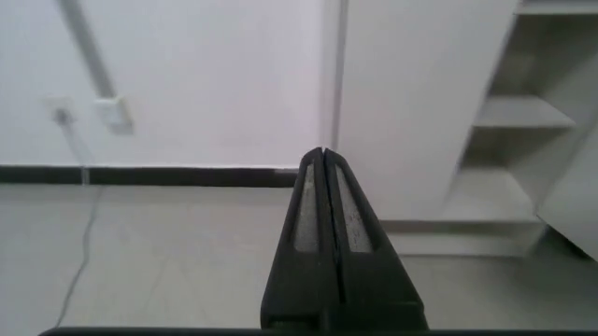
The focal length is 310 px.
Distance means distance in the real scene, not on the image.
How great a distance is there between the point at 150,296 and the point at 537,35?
0.975 meters

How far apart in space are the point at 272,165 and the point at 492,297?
0.597m

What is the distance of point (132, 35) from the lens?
0.650 m

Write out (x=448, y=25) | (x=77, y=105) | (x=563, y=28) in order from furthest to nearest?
(x=77, y=105) → (x=563, y=28) → (x=448, y=25)

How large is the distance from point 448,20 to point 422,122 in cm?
15.2

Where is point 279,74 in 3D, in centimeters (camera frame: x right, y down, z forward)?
(-3.8, -22.3, 68.9)

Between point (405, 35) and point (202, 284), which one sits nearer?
point (405, 35)

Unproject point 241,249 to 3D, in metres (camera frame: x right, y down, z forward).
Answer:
(-0.131, 0.184, 0.722)

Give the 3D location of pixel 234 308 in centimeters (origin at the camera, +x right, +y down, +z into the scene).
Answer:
(-12.9, 28.0, 62.2)

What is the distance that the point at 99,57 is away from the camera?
2.213 ft

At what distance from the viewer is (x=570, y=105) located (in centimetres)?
55.2

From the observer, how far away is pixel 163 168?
2.733 feet

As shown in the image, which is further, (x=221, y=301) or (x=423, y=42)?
(x=221, y=301)

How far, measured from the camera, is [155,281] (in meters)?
0.667

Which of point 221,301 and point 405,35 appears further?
point 221,301

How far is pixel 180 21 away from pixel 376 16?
1.432 feet

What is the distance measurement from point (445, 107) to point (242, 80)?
439 millimetres

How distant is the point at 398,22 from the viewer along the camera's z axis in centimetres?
39.7

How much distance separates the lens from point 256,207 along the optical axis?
2.669 feet

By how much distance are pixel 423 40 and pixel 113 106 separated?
68.4 centimetres

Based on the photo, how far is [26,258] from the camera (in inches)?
28.15

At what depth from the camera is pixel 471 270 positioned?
691 mm

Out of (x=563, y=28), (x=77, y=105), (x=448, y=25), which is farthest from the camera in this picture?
(x=77, y=105)
